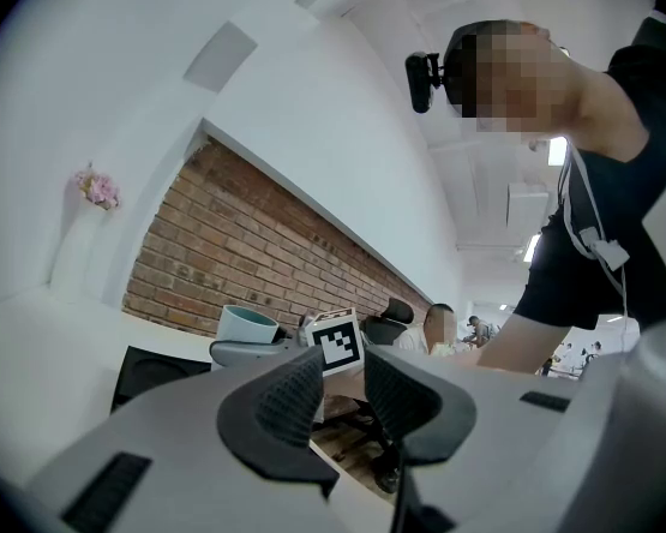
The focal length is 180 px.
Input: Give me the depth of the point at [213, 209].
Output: Roughly 23.8 inches.
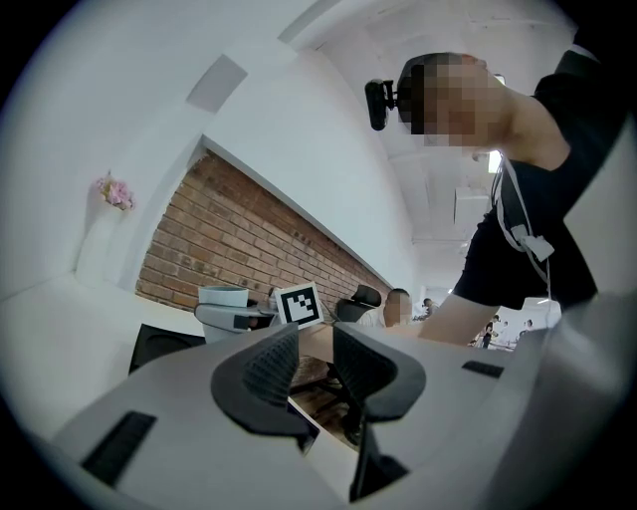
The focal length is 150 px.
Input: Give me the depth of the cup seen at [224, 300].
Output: Roughly 8.0 inches.
